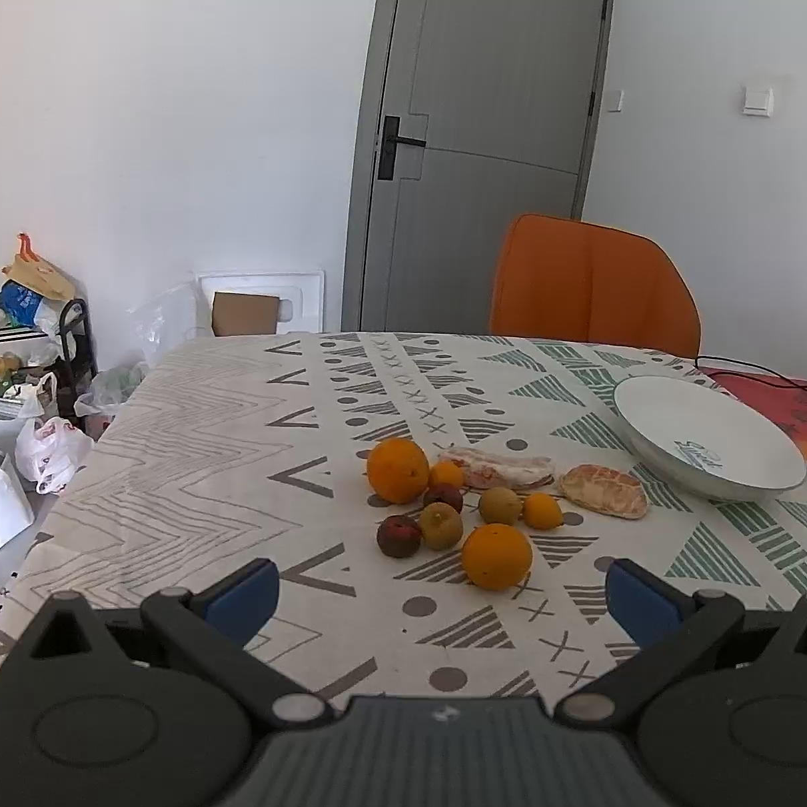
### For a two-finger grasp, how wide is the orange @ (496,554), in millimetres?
The orange @ (496,554): about 39 mm.

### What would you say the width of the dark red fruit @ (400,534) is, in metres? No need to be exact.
Around 0.03 m, I'd say.

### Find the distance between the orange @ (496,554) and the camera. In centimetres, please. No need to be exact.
26 cm or so.

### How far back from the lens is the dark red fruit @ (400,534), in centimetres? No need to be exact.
Looks like 28 cm.

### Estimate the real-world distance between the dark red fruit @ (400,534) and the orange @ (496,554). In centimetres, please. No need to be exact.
The distance is about 6 cm.

